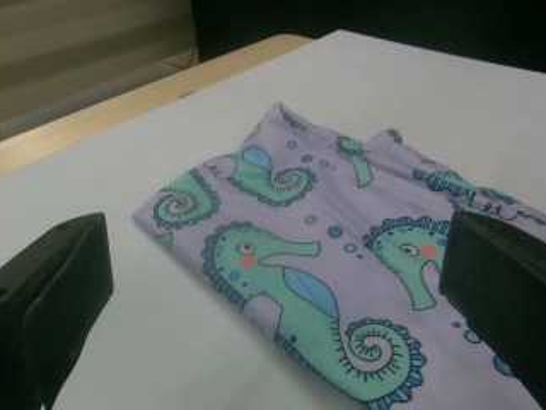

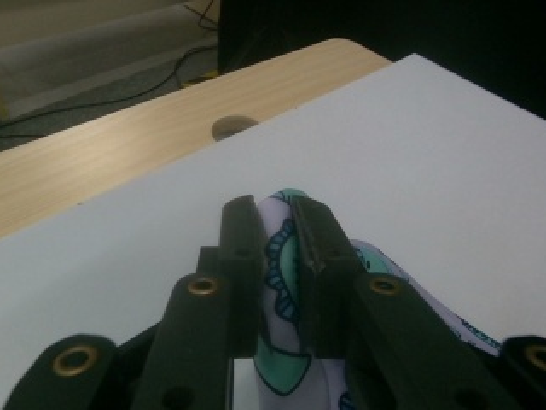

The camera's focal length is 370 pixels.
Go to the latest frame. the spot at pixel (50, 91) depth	130.2 centimeters
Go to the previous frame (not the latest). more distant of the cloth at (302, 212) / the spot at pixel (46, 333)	the cloth at (302, 212)
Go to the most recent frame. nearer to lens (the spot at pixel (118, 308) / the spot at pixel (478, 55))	the spot at pixel (118, 308)
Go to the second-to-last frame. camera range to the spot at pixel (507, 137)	31.9 centimeters
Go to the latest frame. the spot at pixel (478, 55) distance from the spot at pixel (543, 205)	52.2 centimeters
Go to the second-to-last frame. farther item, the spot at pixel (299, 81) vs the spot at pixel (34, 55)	the spot at pixel (34, 55)
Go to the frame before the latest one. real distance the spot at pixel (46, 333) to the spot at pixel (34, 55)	143.2 centimeters
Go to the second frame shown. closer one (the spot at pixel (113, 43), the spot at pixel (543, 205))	the spot at pixel (543, 205)
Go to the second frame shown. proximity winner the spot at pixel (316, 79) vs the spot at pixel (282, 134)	the spot at pixel (282, 134)
